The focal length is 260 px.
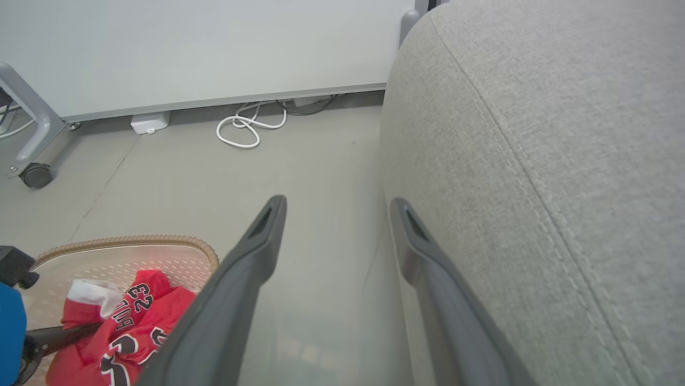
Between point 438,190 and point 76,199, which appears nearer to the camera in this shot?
point 438,190

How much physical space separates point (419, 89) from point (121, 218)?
2.114 feet

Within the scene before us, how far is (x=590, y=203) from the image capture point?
0.365 feet

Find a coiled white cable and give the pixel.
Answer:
(243, 126)

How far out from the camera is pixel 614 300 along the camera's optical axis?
9.2 centimetres

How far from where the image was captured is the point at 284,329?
1.315 ft

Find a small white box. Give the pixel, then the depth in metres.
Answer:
(150, 122), 0.717 metres

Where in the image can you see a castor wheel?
(36, 174)

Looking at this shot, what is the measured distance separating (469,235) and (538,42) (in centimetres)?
15.4

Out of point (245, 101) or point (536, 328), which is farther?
point (245, 101)

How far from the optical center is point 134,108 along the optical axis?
67.7 cm

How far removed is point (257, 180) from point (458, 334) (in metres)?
0.582

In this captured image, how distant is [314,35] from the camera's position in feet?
1.871

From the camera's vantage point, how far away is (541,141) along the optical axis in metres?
0.137

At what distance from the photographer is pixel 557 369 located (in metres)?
0.096

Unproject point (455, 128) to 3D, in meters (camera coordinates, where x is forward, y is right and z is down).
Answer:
(0.185, 0.082, -0.043)

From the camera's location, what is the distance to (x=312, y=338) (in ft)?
1.287

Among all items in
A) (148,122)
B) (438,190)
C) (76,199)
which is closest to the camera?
(438,190)

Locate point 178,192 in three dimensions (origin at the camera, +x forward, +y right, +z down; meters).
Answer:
(0.585, -0.367, 0.007)

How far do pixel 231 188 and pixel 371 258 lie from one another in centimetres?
34.6
